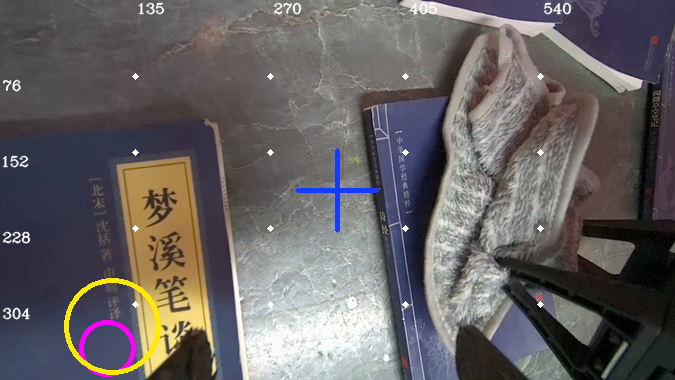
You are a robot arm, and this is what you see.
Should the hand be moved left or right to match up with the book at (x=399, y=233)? From what I can see, right.
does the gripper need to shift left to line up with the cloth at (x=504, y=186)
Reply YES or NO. NO
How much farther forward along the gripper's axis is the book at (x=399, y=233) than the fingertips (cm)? Around 8.7 centimetres to go.
